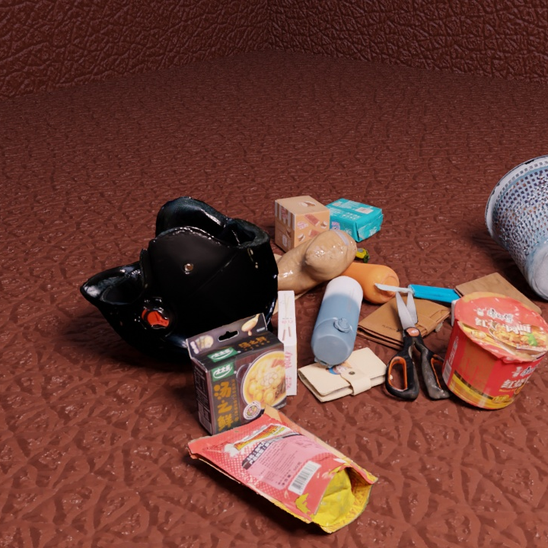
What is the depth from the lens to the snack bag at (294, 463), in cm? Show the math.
Edges: (205, 436), (353, 521)
Actual size parallel to the image plane: about 19.7 cm
Size in the image = sqrt((353 - 205)^2 + (521 - 436)^2) = 171 px
Focal length: about 700 px
Distance from the camera = focal length * actual size / size in the image = 700 * 19.7 / 171 = 80.6 cm
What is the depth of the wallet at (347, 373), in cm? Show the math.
Edges: (307, 388), (384, 363)
Actual size parallel to the image plane: about 11.6 cm
Size in the image = sqrt((384 - 307)^2 + (388 - 363)^2) = 81 px
Distance from the camera = focal length * actual size / size in the image = 700 * 11.6 / 81 = 100.2 cm
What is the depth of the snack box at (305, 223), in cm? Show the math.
Edges: (288, 197), (288, 251)
Actual size parallel to the image plane: about 10.6 cm
Size in the image = 251 - 197 = 54 px
Distance from the camera = focal length * actual size / size in the image = 700 * 10.6 / 54 = 137.4 cm
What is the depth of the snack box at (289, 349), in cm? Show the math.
Edges: (285, 290), (290, 395)
Actual size parallel to the image plane: about 15.3 cm
Size in the image = sqrt((290 - 285)^2 + (395 - 290)^2) = 105 px
Distance from the camera = focal length * actual size / size in the image = 700 * 15.3 / 105 = 102.0 cm
